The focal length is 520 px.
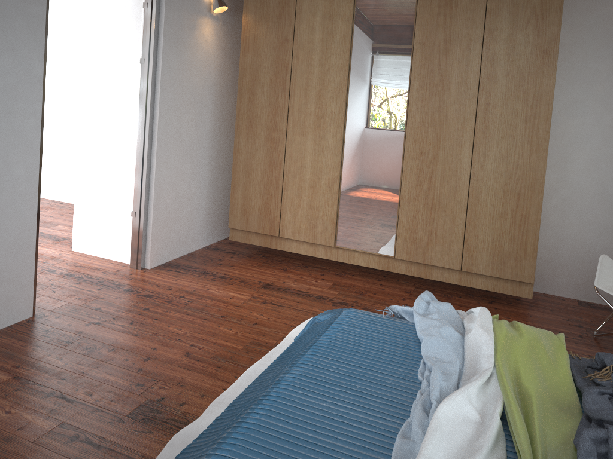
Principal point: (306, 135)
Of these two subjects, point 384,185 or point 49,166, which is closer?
point 384,185

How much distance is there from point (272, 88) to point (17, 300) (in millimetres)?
2104

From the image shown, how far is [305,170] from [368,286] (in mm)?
932

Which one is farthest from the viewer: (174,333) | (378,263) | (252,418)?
(378,263)

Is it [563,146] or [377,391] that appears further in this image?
[563,146]

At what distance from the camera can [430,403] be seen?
161 cm

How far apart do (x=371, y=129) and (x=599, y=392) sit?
223cm

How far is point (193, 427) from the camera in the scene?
1912 mm

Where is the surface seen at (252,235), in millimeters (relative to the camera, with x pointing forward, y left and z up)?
(4030, 413, -775)

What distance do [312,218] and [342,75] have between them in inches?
41.6

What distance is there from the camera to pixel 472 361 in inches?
75.8

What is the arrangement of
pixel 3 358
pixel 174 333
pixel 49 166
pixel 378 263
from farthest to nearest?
pixel 49 166, pixel 378 263, pixel 174 333, pixel 3 358

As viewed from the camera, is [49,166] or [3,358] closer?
[3,358]

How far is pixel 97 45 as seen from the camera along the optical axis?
378 centimetres

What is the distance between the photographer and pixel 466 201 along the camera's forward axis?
3387 millimetres

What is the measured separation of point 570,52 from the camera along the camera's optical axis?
3.67m

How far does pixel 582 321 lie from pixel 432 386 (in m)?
2.16

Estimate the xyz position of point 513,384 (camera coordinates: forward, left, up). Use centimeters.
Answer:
(174, -69, -83)

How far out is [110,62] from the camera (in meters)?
3.74

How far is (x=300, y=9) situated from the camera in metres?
3.79

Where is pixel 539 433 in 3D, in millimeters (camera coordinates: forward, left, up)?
(1442, -642, -824)

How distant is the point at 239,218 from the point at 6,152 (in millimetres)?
1849

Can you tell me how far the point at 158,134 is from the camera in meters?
3.60
